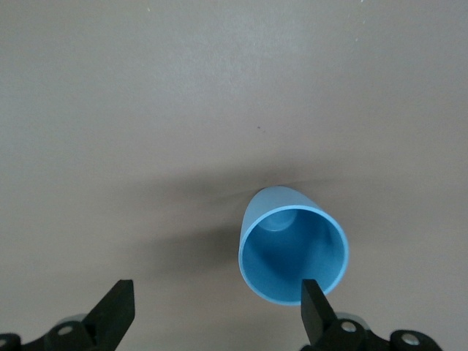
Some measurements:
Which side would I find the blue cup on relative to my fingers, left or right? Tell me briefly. Right, as far as I can tell.
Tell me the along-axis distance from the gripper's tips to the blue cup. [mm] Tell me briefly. The blue cup: 115 millimetres.
